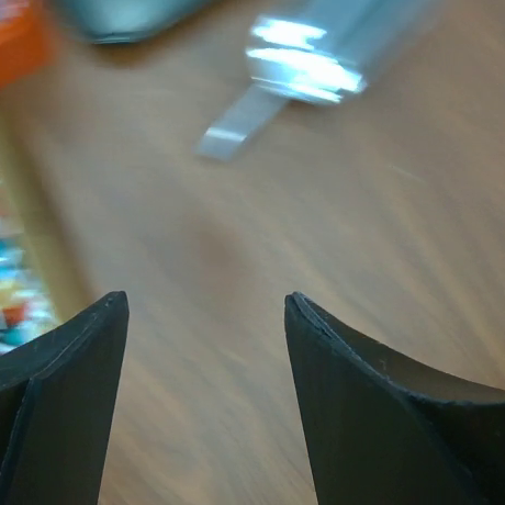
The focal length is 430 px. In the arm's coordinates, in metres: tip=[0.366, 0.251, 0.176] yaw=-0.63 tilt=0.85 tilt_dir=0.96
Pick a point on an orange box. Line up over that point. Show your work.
Orange box: pixel (13, 48)
Going straight down, the gripper lands at: (210, 266)
Gap right in the image ≈ -0.127 m
Gap up in the image ≈ 0.142 m
Image right, in the arm's axes = (cos(yaw), sin(yaw)) = (cos(-0.63), sin(-0.63)) = (0.808, -0.589)
Image up, in the arm's axes = (-sin(yaw), cos(yaw)) = (0.589, 0.808)
Move = gap right * image right + gap up * image up = -0.127 * (0.808, -0.589) + 0.142 * (0.589, 0.808) = (-0.019, 0.190) m
Goal = tip + move = (0.366, 0.251) + (-0.019, 0.190) = (0.347, 0.441) m
Length of the move = sqrt((-0.019)^2 + 0.190^2) = 0.191 m
Lined up before the move (within 0.02 m)? 0.191 >= 0.02, so no
